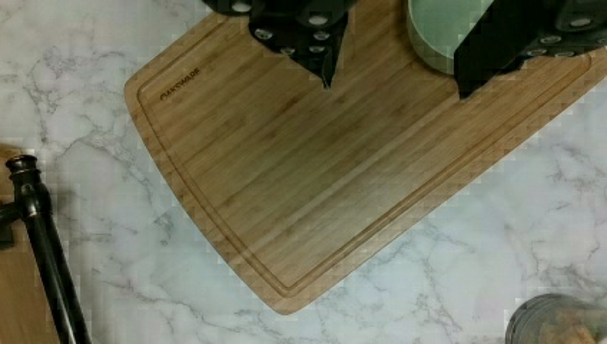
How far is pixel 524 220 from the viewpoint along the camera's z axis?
421mm

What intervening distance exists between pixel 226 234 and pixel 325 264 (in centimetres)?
10.0

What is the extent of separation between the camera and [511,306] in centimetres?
41.5

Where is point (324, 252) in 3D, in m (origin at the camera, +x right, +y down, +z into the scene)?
(0.014, 0.082, 0.423)

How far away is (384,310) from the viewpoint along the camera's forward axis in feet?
1.397

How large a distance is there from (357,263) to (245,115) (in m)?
0.181

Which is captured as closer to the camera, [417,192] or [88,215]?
[417,192]

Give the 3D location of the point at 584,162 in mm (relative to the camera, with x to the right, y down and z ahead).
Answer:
(260, -5, 420)

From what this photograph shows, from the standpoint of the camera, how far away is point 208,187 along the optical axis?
1.438 feet

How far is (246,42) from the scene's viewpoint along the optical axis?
449 millimetres

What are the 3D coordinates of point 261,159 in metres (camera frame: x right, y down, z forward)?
(-0.048, -0.008, 0.435)

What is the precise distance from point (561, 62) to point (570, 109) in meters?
0.046

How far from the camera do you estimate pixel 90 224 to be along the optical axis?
46.5cm

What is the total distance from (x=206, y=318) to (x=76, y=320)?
12.0 cm

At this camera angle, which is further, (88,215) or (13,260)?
(88,215)

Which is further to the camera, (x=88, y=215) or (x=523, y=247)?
(x=88, y=215)

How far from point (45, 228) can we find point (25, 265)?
0.208 feet

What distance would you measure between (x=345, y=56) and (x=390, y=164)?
0.376 ft

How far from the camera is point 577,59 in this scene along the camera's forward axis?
416 mm

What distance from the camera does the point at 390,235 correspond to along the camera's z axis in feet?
1.386

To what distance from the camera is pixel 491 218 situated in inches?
16.68
